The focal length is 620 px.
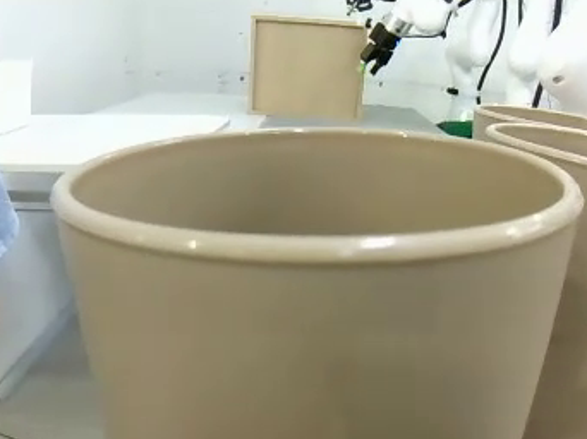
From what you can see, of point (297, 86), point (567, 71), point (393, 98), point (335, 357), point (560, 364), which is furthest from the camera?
point (393, 98)

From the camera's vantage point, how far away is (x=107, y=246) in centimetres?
6.3

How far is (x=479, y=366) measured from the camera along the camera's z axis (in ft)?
0.221

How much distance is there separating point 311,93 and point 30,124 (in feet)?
3.606

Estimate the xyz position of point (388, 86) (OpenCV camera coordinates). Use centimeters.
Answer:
(50.2, -70.3, 320.7)

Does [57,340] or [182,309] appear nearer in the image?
[182,309]

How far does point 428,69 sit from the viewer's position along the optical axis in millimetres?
3175

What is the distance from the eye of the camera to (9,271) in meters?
2.048

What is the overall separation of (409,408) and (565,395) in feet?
0.451

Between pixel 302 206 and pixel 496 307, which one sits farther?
pixel 302 206

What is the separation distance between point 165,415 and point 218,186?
58 mm

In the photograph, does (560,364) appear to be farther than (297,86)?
No

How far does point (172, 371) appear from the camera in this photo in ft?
0.216

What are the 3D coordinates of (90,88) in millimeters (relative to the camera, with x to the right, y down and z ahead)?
(-874, -587, 2579)

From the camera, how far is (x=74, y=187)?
0.087 meters

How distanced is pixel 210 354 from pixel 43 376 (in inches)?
87.51

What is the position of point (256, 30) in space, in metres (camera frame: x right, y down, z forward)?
(-0.121, -0.661, 2.096)

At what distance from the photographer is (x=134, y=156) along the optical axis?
0.345 feet

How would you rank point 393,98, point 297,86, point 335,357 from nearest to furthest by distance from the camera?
point 335,357, point 297,86, point 393,98

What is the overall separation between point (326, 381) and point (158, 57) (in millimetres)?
3444

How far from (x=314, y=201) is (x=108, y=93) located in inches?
115.13

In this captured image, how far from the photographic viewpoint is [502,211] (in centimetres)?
10.5

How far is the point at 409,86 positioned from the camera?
3202mm
